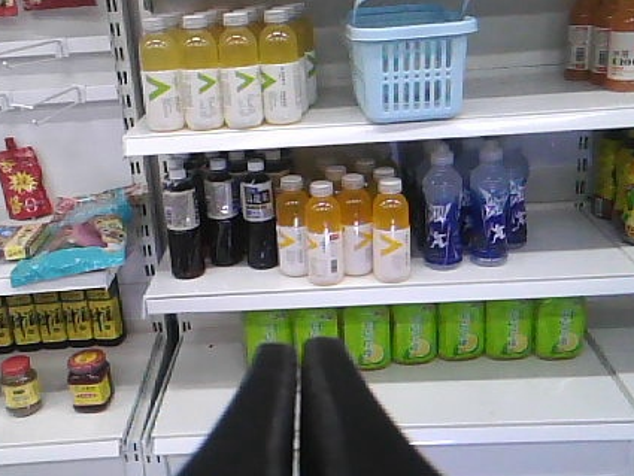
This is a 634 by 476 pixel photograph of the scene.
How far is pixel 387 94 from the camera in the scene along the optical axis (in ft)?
3.839

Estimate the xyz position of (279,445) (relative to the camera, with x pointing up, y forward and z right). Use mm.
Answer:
(-24, 86, -4)

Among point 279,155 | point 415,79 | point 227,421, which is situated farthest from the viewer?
point 279,155

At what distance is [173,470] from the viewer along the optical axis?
1.395 meters

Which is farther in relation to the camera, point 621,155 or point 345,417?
point 621,155

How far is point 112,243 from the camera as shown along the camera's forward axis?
1328mm

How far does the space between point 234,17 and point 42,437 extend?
0.847 meters

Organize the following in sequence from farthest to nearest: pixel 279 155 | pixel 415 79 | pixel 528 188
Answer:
pixel 528 188 → pixel 279 155 → pixel 415 79

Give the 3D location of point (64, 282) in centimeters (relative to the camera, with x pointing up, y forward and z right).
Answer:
(-7.9, 129.5, -44.4)

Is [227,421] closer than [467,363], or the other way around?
[227,421]

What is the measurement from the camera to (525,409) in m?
1.401

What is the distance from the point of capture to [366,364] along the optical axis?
153.1cm

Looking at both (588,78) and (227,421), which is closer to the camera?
(227,421)

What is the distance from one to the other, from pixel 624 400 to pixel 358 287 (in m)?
0.549

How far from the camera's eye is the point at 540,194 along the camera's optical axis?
1639 millimetres

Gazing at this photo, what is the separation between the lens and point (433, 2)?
4.459 ft

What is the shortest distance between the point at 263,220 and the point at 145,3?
19.95 inches

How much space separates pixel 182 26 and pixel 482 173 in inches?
22.98

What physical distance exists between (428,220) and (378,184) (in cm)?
13.0

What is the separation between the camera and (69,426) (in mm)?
1410

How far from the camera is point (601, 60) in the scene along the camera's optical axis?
1350 millimetres

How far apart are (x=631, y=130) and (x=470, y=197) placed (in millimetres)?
332

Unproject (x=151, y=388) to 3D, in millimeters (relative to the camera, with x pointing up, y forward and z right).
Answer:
(-310, 1523, -341)
